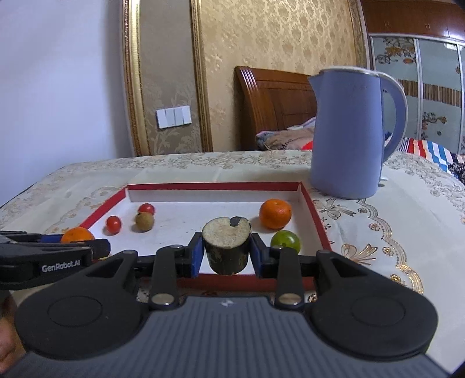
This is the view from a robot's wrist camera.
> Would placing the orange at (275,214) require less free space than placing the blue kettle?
yes
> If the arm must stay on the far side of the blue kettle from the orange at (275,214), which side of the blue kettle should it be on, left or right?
right
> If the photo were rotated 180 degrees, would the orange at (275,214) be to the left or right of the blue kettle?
right
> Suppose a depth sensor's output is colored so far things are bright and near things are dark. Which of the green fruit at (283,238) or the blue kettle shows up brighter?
the blue kettle
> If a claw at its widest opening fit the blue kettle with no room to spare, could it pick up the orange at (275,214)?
yes
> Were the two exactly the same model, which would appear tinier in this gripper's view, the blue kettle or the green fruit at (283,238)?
the blue kettle
